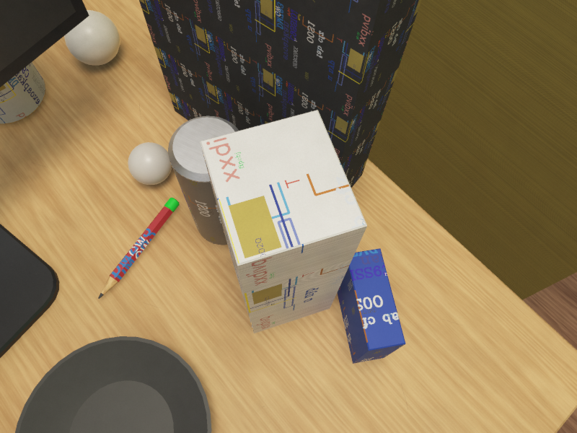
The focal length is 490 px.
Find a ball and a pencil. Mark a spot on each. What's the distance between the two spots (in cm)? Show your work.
Ball: at (149, 163), depth ≈ 43.9 cm
Pencil: at (140, 245), depth ≈ 43.6 cm
Difference in the image plane ≈ 7.4 cm
Depth difference = 43.9 - 43.6 = 0.3 cm
Straight-line distance = √(difference in the image plane² + depth difference²) = √(7.4² + 0.3²) = 7.4 cm
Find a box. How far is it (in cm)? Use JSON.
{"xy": [369, 308], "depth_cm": 35.0}
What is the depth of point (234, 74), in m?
0.366
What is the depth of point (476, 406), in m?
0.398
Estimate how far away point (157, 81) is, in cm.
52.0
